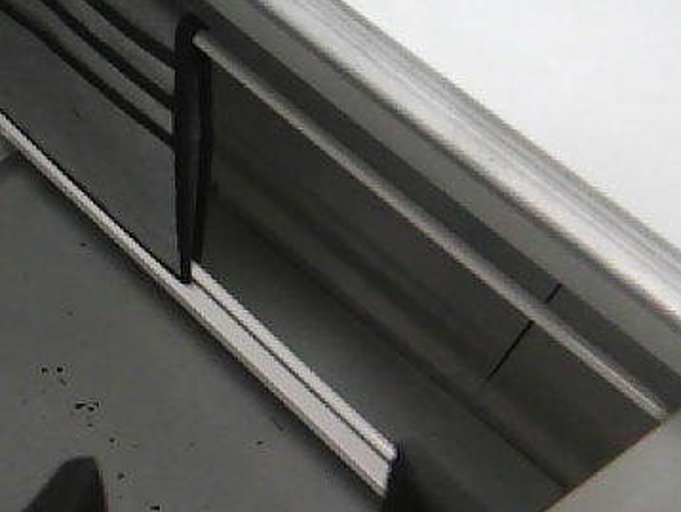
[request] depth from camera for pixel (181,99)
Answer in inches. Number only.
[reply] 21.0
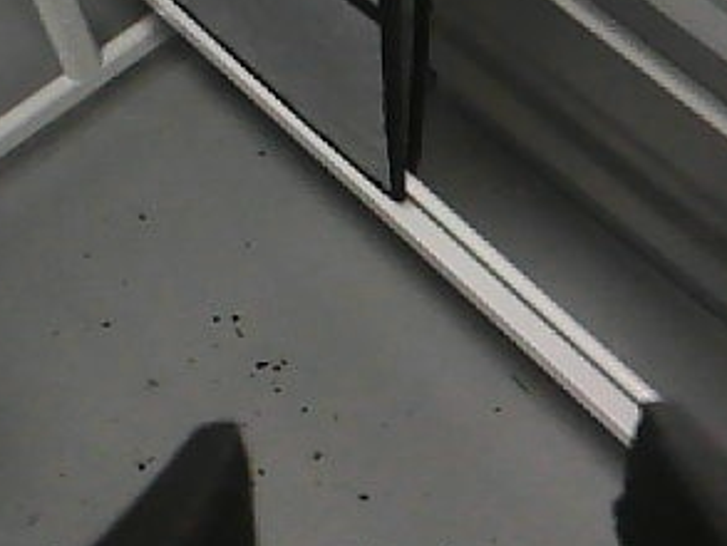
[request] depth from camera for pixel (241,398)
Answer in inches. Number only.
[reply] 44.3
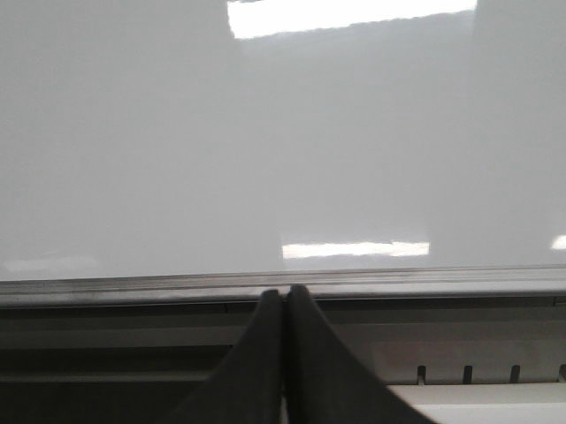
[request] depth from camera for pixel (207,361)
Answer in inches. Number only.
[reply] 15.6
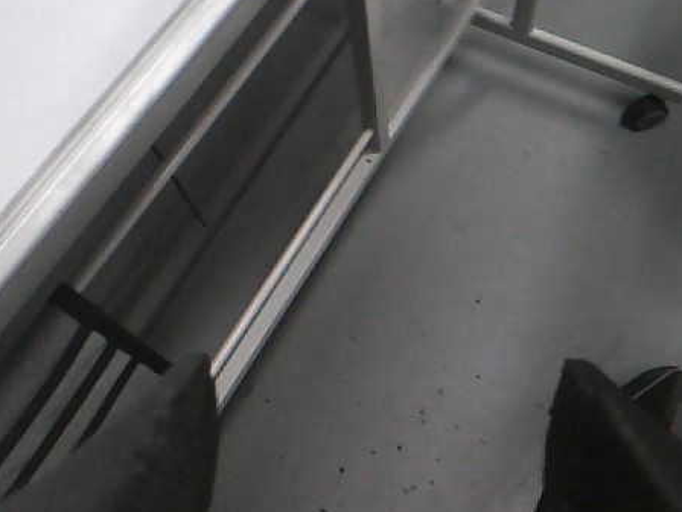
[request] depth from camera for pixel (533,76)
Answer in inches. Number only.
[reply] 48.8
